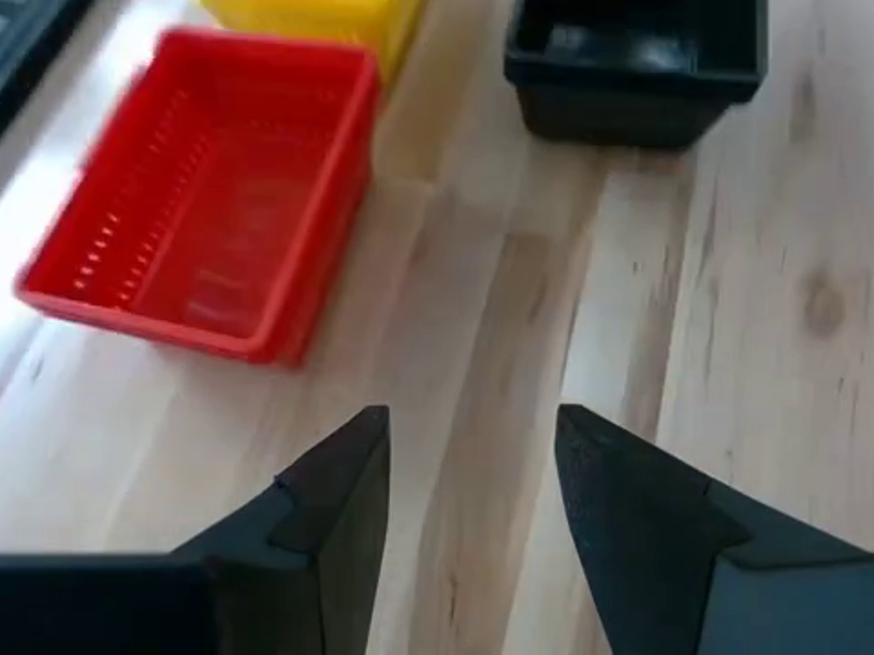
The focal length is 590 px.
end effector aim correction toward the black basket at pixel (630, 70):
right by 8.1 centimetres, up by 7.7 centimetres
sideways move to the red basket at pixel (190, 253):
left by 13.3 centimetres
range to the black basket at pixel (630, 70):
26.3 centimetres
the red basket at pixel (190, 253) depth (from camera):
30.3 centimetres
